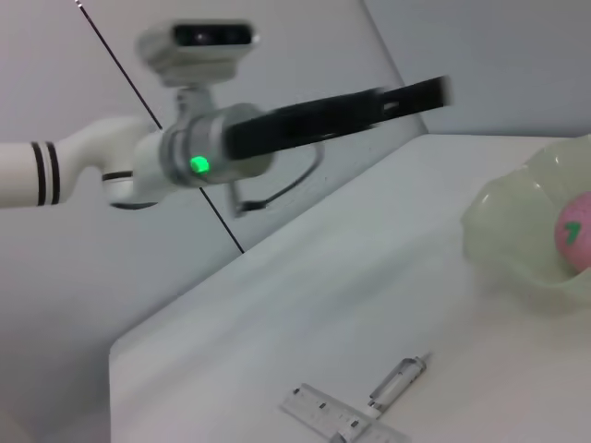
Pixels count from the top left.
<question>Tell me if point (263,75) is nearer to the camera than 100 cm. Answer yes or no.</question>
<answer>yes</answer>
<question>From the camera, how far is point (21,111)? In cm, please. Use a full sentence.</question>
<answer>The z-distance from the camera to point (21,111) is 72.1 cm.</answer>
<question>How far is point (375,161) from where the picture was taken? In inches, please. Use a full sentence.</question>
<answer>From where the picture was taken, point (375,161) is about 36.0 in away.</answer>
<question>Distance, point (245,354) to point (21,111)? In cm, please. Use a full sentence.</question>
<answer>distance from point (245,354) to point (21,111) is roughly 43.2 cm</answer>
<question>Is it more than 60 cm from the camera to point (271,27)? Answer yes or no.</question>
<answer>yes</answer>
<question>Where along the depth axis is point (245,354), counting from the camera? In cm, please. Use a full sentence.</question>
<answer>The estimated depth of point (245,354) from the camera is 58.2 cm.</answer>
